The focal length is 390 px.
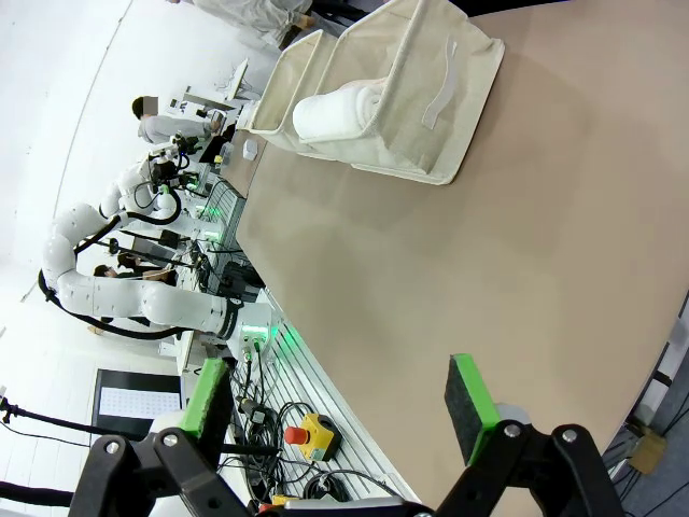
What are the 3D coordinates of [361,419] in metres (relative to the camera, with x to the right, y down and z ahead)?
(0.020, 0.205, 0.493)

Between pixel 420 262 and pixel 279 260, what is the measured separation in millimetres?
461

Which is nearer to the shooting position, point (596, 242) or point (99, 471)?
point (99, 471)

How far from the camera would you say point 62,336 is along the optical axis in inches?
117.52

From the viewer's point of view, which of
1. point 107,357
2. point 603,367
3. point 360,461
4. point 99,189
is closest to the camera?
point 603,367

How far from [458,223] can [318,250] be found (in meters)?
0.33

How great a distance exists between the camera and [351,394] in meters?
0.52

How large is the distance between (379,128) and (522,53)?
8.51 inches

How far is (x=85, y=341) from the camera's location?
306.4 cm

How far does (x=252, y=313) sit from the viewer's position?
1137 mm

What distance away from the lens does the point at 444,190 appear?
475 millimetres

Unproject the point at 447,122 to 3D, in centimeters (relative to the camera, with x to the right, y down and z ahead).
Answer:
(12.3, -17.3, 44.3)

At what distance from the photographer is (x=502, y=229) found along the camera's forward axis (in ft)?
1.26

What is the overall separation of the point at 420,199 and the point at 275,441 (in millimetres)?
773

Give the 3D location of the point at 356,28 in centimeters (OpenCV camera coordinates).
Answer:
(1.8, -39.0, 56.6)

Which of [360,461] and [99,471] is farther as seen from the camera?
[360,461]

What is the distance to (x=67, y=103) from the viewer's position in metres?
3.69

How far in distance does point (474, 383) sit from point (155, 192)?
4.049ft

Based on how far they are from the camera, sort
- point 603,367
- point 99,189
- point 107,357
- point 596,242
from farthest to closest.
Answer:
1. point 99,189
2. point 107,357
3. point 596,242
4. point 603,367

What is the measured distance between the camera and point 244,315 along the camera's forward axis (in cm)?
111.8

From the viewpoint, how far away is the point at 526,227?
357 mm

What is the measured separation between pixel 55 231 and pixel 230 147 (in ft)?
7.14

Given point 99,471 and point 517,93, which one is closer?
point 99,471
